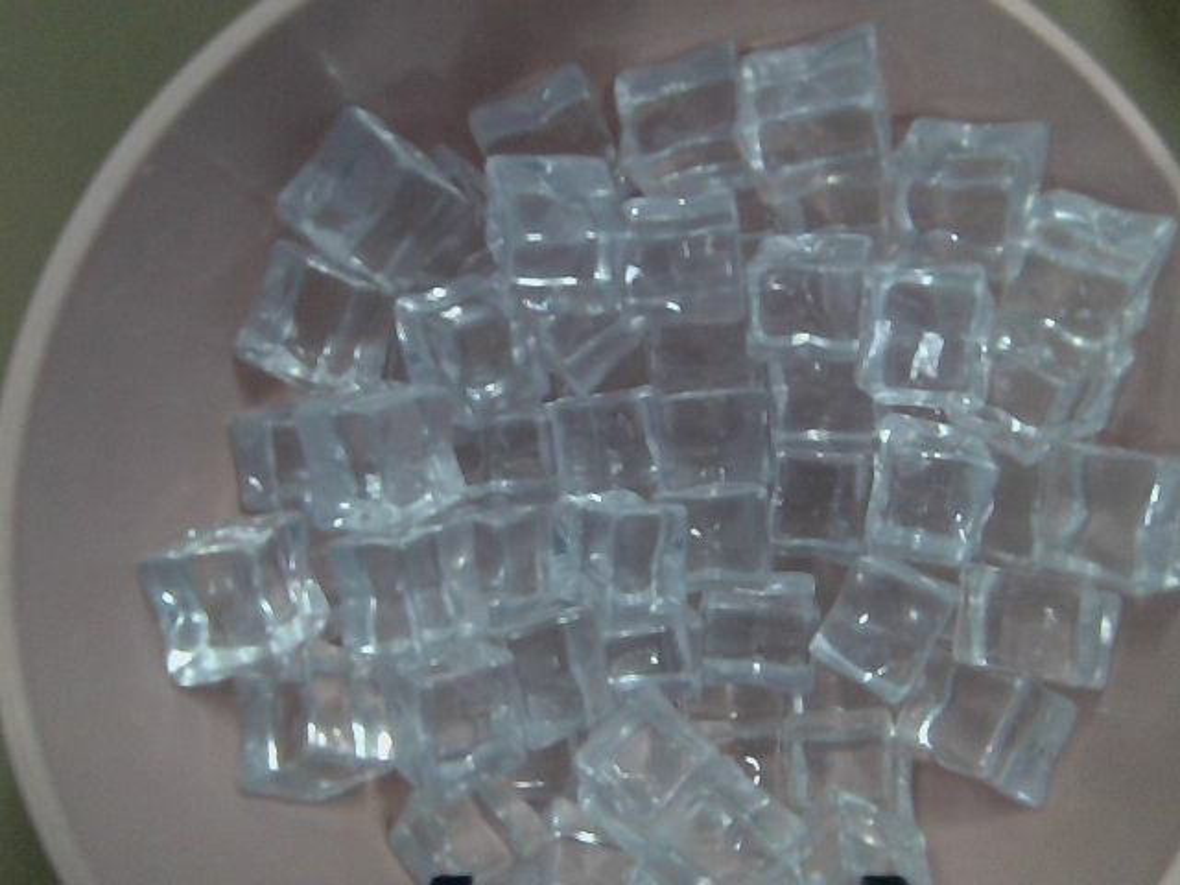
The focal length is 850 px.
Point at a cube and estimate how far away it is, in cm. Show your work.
Position in the image: (235, 598)
Opposite edges: (214, 528), (257, 667)
Span in the image = sqrt((257 - 214)**2 + (667 - 528)**2) = 145 px
Physical span ~ 2.8 cm
Depth = focal length * physical span / span in the image = 850 * 2.8 / 145 = 16.4 cm
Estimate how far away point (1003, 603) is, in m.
0.174
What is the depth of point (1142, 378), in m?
0.167
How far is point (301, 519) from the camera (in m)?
0.161
